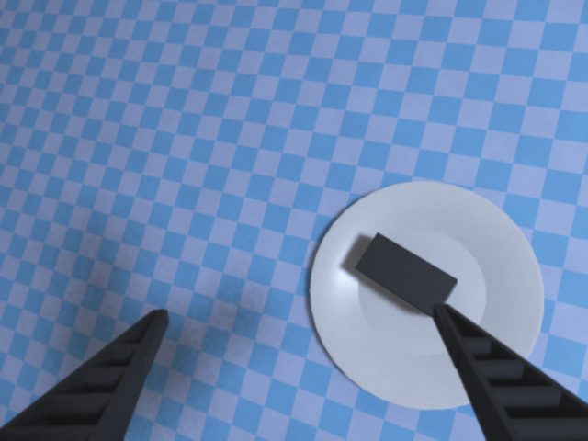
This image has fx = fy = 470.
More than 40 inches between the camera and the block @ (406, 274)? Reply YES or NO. NO.
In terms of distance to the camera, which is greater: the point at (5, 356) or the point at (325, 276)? The point at (5, 356).
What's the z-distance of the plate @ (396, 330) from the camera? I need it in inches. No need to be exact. 17 inches.
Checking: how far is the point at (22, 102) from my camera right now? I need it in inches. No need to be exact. 25 inches.
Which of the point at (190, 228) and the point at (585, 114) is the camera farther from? The point at (190, 228).
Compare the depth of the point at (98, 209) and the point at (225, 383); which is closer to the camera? The point at (225, 383).
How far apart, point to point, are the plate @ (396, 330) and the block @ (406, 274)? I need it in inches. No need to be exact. 3 inches.
